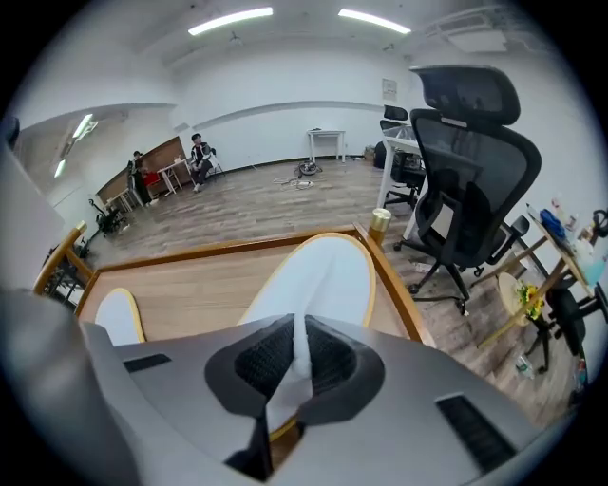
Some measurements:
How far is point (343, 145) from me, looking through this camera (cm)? It's 290.9 cm away.
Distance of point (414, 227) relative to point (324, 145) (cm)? It comes to 335.2 cm.
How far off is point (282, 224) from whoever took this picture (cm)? 143.8 cm or so.
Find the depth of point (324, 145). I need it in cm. It's about 327.8 cm away.
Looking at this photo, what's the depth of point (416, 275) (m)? The depth is 0.870 m.
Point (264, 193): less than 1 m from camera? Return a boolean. false
